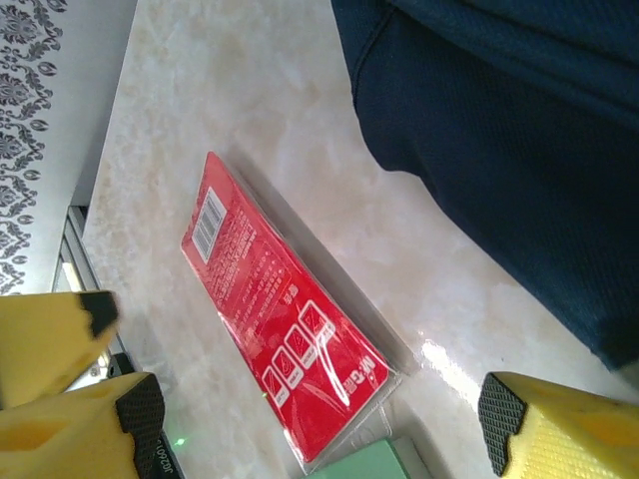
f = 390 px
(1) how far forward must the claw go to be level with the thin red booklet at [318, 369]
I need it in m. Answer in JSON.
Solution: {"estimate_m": 0.067}
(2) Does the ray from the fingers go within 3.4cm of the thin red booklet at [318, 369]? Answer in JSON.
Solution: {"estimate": false}
